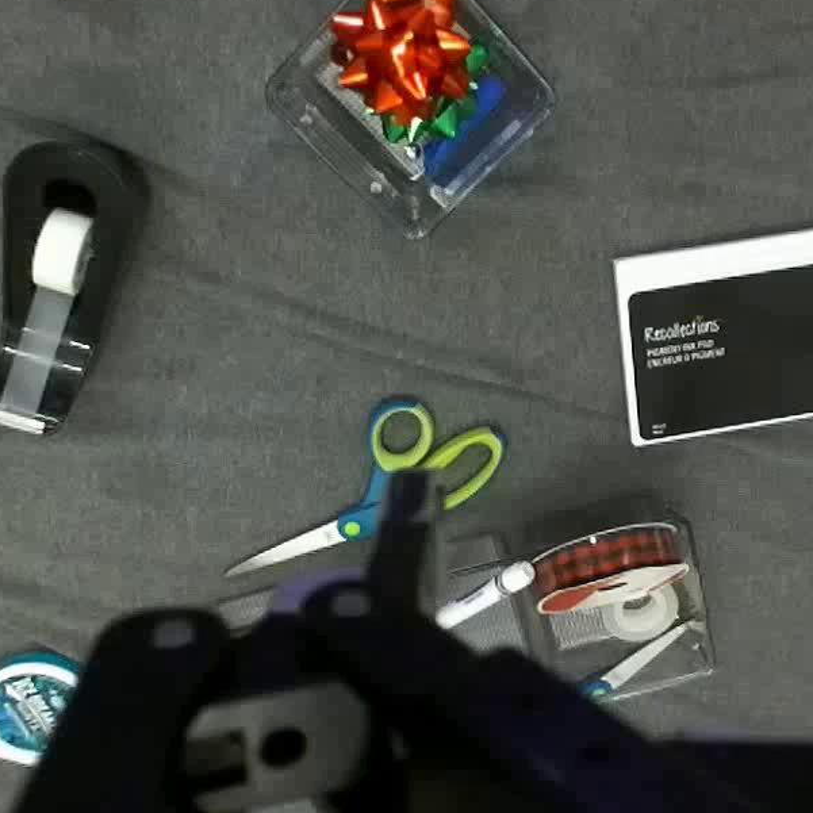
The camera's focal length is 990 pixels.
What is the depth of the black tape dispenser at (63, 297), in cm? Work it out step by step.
Physical size ~ 15.7 cm
Edges: (50, 433), (80, 142)
Size in the image = sqrt((80 - 50)**2 + (433 - 142)**2) = 293 px
Distance from the camera = focal length * physical size / size in the image = 990 * 15.7 / 293 = 53.0 cm
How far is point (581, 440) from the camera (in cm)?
65.3
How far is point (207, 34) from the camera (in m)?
0.533
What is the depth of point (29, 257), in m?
0.519
